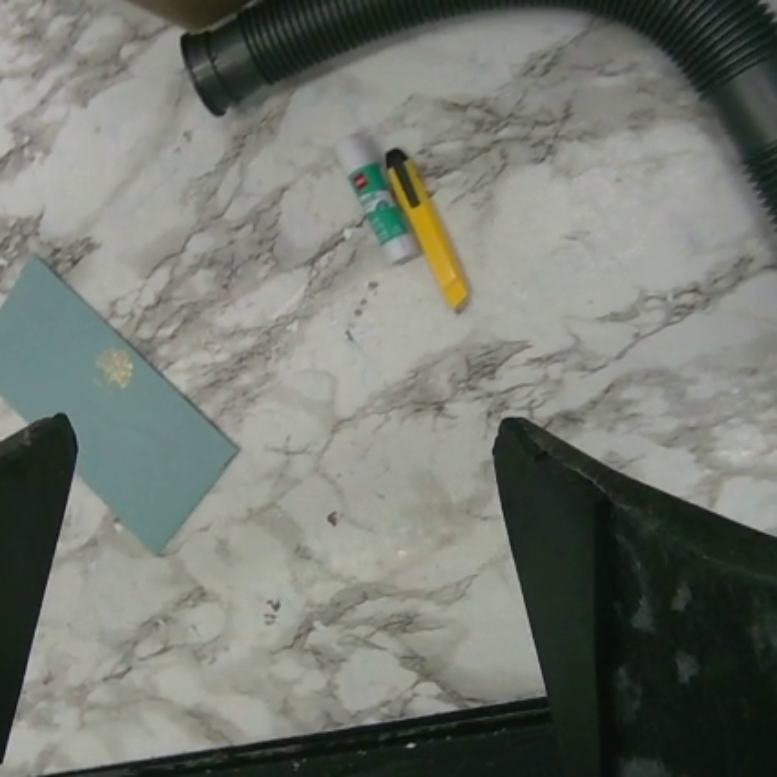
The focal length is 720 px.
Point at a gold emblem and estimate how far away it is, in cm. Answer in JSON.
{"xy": [115, 365], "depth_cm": 52.5}
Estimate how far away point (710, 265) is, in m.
0.387
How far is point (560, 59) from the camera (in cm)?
40.4
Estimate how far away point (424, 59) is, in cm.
43.1
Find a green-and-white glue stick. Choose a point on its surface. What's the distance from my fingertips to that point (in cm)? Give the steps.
Where the fingertips would meet: at (282, 438), depth ~ 14.9 cm
Green-and-white glue stick: at (354, 152), depth ~ 44.7 cm
Ahead = object depth - fingertip depth = 44.7 - 14.9 = 29.8 cm
Right of the fingertips ~ 3.4 cm
Down from the fingertips ~ -14.0 cm
Total distance = sqrt(ahead**2 + right**2 + down**2) = sqrt(29.8**2 + 3.4**2 + (-14.0)**2) = 33.1 cm
